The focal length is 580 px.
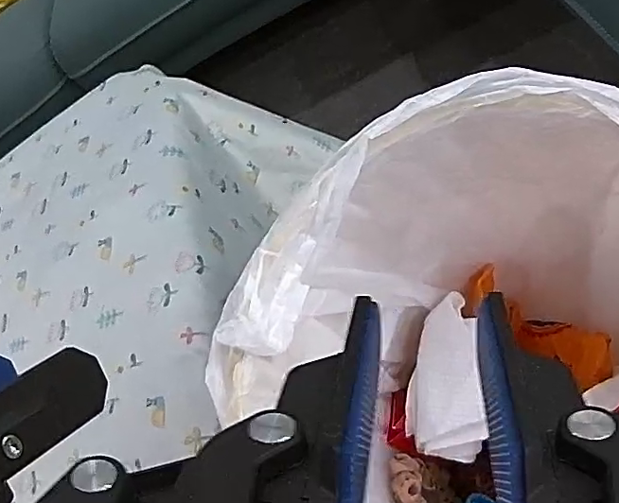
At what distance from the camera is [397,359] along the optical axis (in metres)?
0.39

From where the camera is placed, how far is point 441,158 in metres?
0.31

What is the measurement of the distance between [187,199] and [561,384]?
34.6 centimetres

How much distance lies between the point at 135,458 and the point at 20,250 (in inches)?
9.41

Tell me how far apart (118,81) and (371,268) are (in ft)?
1.09

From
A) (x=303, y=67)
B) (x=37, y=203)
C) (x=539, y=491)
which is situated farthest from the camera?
(x=303, y=67)

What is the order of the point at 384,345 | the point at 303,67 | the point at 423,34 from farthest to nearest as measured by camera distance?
the point at 303,67 → the point at 423,34 → the point at 384,345

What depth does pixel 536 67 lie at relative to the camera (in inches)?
34.28

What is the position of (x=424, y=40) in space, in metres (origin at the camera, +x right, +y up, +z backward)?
(0.205, 0.387, -1.012)

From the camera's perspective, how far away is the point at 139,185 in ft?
1.37

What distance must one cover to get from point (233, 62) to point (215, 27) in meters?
0.30

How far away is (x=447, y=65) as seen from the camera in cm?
95.8

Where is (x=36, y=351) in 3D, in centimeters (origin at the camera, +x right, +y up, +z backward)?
(-19.9, -7.6, -38.9)

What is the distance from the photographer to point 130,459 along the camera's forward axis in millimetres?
310

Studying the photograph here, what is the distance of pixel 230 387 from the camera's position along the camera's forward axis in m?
0.27

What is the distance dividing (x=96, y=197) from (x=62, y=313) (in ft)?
0.32

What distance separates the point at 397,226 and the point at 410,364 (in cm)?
10.9

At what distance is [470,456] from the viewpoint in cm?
34.2

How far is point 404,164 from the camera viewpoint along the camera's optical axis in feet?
1.00

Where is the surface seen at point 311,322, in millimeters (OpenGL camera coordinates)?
(1, -37, -305)

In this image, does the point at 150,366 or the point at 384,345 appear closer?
the point at 150,366

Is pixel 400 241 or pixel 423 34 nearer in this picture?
pixel 400 241

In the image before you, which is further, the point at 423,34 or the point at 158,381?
the point at 423,34
